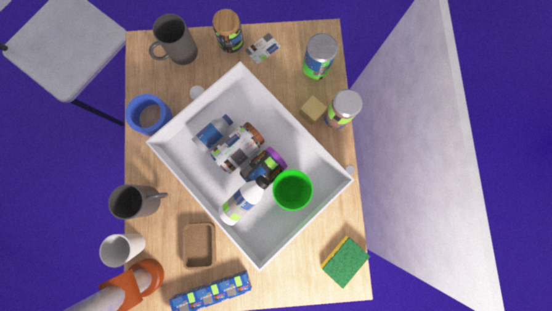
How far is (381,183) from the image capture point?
1.048 metres

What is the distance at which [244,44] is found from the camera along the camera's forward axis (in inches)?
29.75

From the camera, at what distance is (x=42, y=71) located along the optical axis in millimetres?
1227

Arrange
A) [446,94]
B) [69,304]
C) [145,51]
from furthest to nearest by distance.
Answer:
[69,304]
[145,51]
[446,94]

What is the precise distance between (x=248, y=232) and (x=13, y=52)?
143.0cm

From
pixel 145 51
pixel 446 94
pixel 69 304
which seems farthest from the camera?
pixel 69 304

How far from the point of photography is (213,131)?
667 millimetres

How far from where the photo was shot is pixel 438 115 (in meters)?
0.666

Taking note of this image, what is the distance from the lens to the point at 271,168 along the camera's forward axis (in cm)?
62.9

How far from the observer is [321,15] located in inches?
70.51

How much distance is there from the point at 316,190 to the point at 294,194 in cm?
5.9

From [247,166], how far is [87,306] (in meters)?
0.385

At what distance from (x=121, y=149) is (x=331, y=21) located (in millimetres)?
1447

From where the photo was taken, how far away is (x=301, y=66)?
2.455 feet

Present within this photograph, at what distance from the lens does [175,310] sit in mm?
620

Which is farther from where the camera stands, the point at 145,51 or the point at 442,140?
the point at 145,51

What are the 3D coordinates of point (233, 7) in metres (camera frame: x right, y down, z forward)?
(-0.285, -0.981, 1.790)

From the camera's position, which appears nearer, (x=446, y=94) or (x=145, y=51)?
(x=446, y=94)

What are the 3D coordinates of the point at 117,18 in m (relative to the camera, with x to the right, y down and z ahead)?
(-1.041, -0.896, 1.767)

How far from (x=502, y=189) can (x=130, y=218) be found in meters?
1.996

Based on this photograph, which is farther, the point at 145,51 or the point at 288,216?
the point at 145,51

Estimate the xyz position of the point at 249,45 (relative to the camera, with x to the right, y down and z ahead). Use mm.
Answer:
(-75, -308, 755)

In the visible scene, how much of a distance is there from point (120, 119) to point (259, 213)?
1398mm
